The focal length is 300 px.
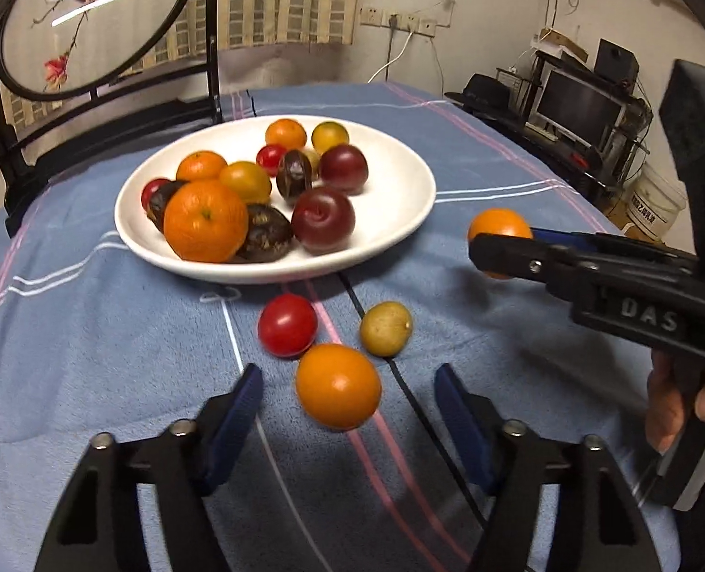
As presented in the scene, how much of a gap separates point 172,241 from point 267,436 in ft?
0.331

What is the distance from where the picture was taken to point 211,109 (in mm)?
302

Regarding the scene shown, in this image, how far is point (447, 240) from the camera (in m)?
0.219

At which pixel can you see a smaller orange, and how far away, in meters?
(338, 385), 0.109 meters

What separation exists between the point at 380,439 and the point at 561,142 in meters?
1.241

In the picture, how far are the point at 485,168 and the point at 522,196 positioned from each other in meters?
0.064

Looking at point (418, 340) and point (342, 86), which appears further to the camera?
point (342, 86)

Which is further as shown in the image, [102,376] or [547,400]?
[547,400]

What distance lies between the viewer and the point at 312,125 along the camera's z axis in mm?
294

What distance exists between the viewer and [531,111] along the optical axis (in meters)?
1.127

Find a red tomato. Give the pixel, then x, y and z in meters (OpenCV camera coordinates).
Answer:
[287,325], at (-0.030, 0.018, 0.133)

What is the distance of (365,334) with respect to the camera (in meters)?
0.141

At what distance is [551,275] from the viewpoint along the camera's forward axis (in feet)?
0.319

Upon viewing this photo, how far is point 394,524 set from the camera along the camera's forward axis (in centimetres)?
9.4

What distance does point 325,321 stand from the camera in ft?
0.529

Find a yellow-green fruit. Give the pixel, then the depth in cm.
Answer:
(385, 329), 13.9 cm

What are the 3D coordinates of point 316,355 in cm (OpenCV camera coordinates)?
(-1.5, 2.8, 11.9)

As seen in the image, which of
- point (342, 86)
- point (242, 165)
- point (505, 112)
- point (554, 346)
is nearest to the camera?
point (554, 346)

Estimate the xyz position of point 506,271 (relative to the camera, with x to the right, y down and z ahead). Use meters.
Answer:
(0.070, -0.007, 0.122)

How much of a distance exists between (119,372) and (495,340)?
0.217 m
